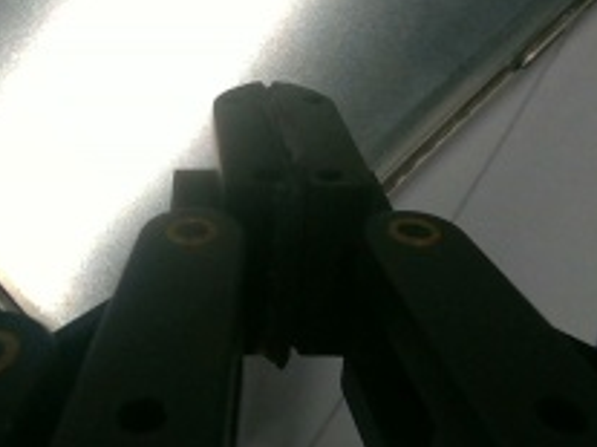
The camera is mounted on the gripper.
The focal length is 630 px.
the surface at 457,96 or the surface at 235,139 in front = surface at 235,139
the surface at 451,289 or the surface at 491,206 in front = surface at 451,289
the surface at 53,56 or the surface at 157,275 in front = surface at 157,275
the surface at 154,177 camera range (cm) = 10.9
the surface at 157,275 ↔ the surface at 451,289 distance (cm) = 3.1
